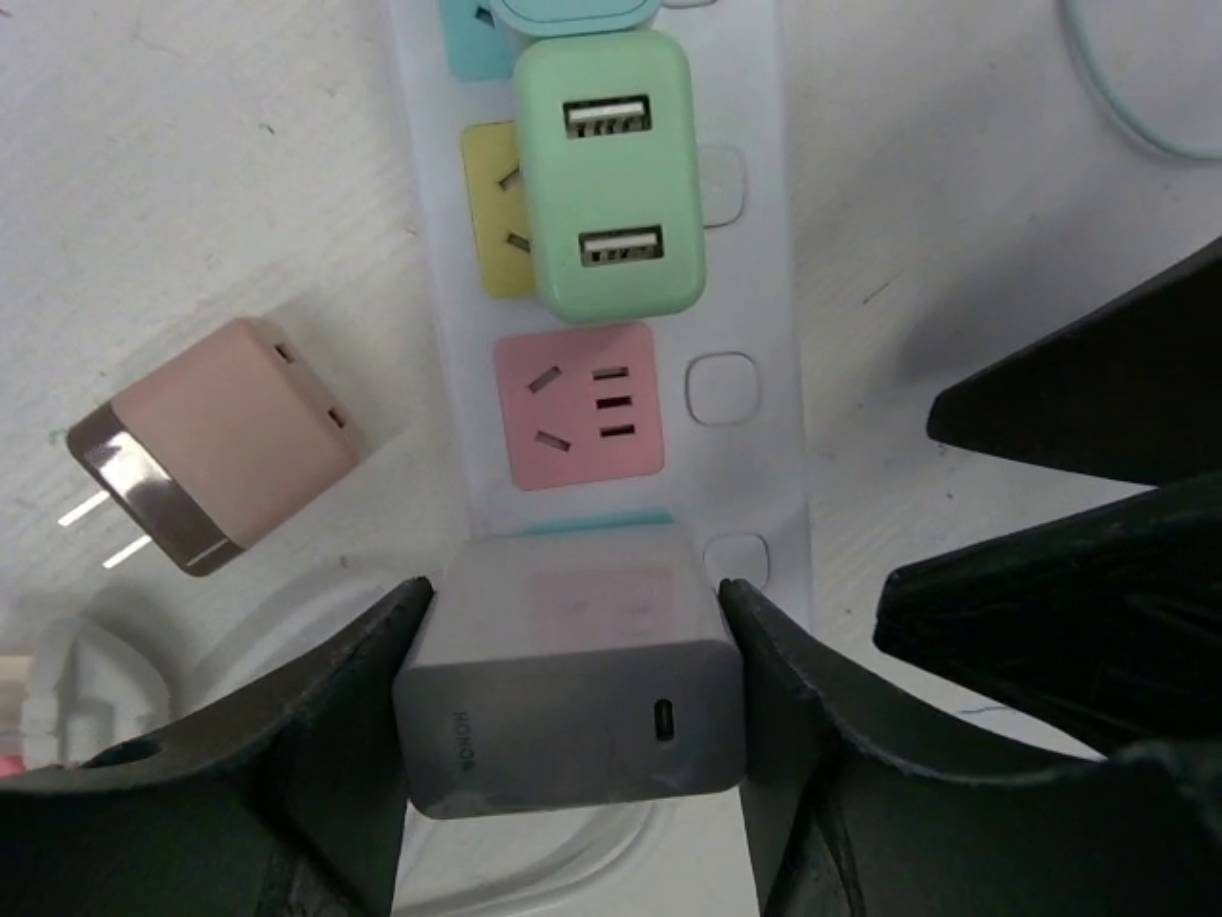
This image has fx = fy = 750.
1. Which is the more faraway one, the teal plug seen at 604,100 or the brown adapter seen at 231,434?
Checking the teal plug seen at 604,100 against the brown adapter seen at 231,434, the farther from the camera turns out to be the brown adapter.
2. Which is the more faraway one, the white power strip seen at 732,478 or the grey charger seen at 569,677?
Checking the white power strip seen at 732,478 against the grey charger seen at 569,677, the farther from the camera turns out to be the white power strip.
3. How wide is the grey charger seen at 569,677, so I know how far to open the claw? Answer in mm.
The width of the grey charger seen at 569,677 is 50 millimeters.
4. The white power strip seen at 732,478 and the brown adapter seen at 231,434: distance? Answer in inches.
As the crow flies, the white power strip seen at 732,478 to the brown adapter seen at 231,434 is 4.2 inches.
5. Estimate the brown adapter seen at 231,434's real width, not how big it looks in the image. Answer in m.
The brown adapter seen at 231,434 has a width of 0.047 meters.
